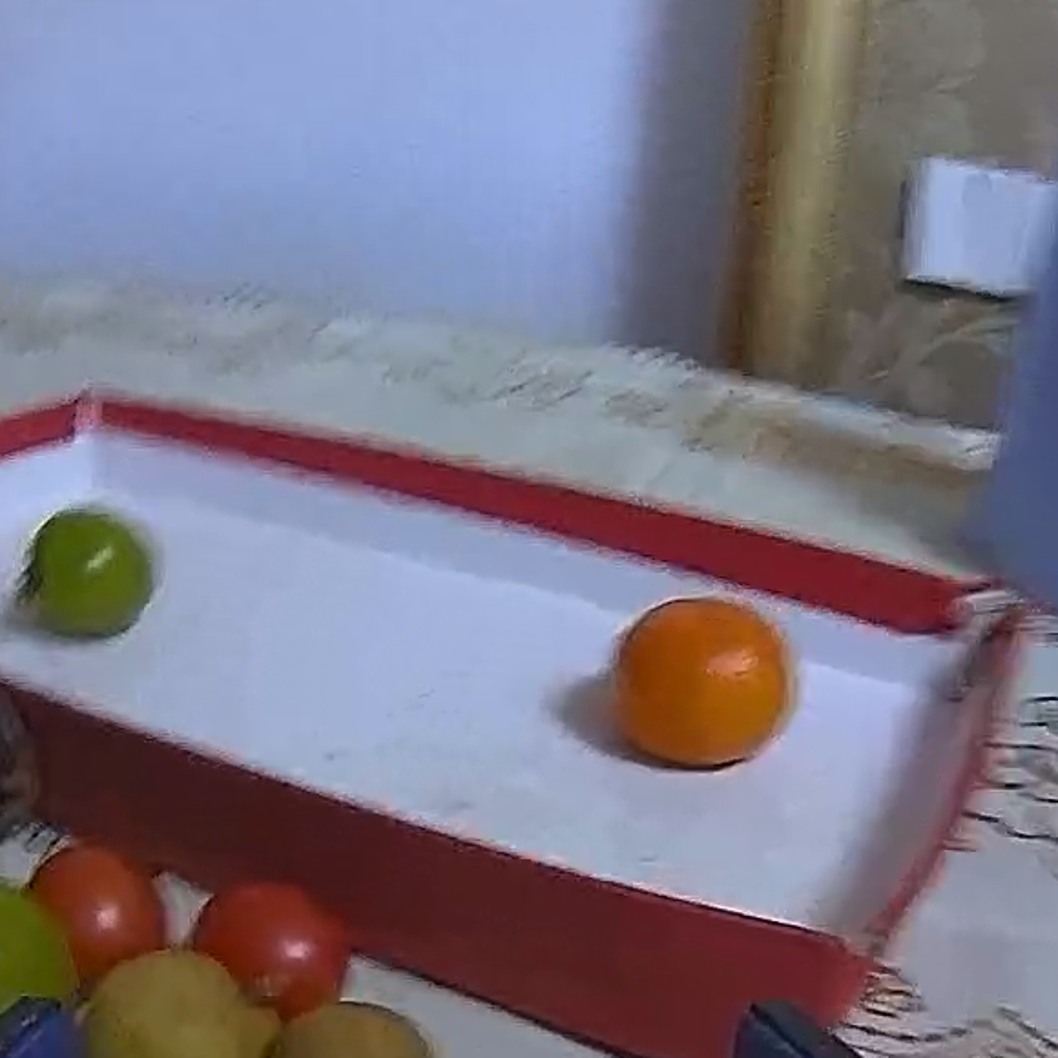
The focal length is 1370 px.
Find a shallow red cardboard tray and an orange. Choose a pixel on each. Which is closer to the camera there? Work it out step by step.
Shallow red cardboard tray: at (325, 628), depth ~ 37.6 cm
Orange: at (699, 670), depth ~ 30.6 cm
Compare the depths: 30.6 < 37.6
Closer: orange
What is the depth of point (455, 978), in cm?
23.3
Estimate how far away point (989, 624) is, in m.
0.346
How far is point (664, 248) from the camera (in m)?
1.036
